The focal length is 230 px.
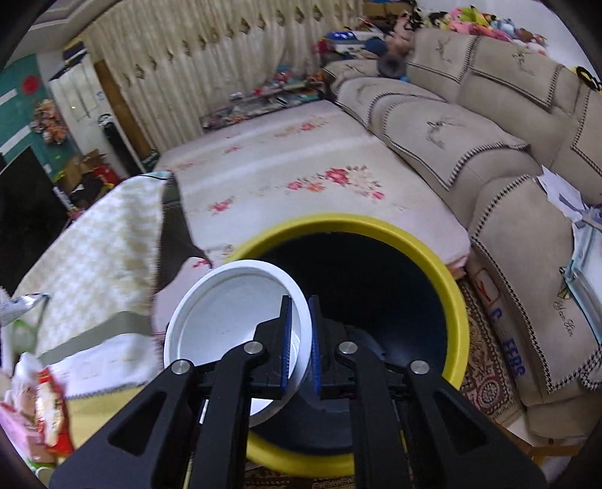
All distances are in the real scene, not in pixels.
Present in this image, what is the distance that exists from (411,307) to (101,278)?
0.329 metres

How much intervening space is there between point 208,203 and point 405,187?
96.8 cm

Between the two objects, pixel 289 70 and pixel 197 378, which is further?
pixel 289 70

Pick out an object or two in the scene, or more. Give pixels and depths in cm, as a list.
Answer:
- yellow-rimmed bin (444, 271): 16.5 cm
- white paper cup (241, 331): 12.6 cm

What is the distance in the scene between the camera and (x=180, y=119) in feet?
6.787

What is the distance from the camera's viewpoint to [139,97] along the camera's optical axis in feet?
5.559

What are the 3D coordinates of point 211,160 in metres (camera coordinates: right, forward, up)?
(-0.631, 1.507, 0.622)

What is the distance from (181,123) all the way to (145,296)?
2.672 m

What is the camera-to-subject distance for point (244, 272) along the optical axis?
14.0 centimetres

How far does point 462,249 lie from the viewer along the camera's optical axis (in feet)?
2.165

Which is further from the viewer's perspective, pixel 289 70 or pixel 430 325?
pixel 289 70

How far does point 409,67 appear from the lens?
1.223m

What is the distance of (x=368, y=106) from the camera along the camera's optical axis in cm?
114.6

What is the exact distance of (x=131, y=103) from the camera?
5.574 ft

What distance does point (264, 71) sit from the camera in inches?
77.07

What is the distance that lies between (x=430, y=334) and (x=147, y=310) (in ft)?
0.835

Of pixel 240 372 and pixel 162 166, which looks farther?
pixel 162 166

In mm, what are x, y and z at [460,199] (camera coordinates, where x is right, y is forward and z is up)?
(574, 664, 167)
